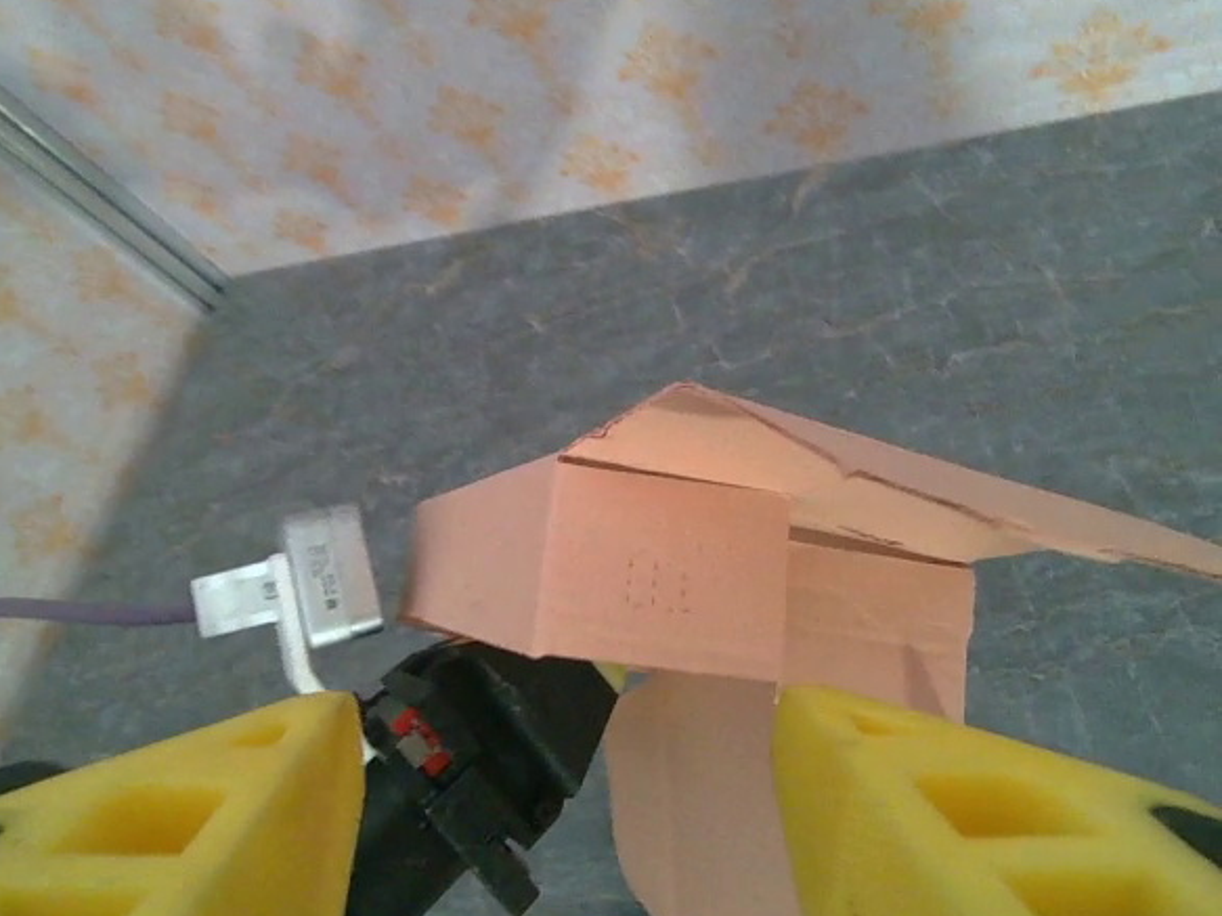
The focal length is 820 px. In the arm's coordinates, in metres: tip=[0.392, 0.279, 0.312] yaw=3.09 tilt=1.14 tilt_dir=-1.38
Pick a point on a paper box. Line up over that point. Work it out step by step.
Paper box: pixel (734, 546)
Going straight down, the gripper lands at: (917, 914)
Error right in the picture ≈ 0.008 m, ignoring height (the point only appears left of the landing spot because of the viewpoint)
Error up in the picture ≈ 0.045 m
Picture right, in the arm's axes = (cos(yaw), sin(yaw)) = (cos(3.09), sin(3.09)) = (-0.999, 0.052)
Picture up, in the arm's axes = (-sin(yaw), cos(yaw)) = (-0.052, -0.999)
Move = error right × picture right + error up × picture up = 0.008 × (-0.999, 0.052) + 0.045 × (-0.052, -0.999) = (-0.010, -0.045) m
Target = tip + move = (0.392, 0.279) + (-0.010, -0.045) = (0.382, 0.234) m
Length of the move = √((-0.010)² + (-0.045)²) = 0.046 m
Lined up already (within 0.02 m)? 0.046 ≥ 0.02, so no
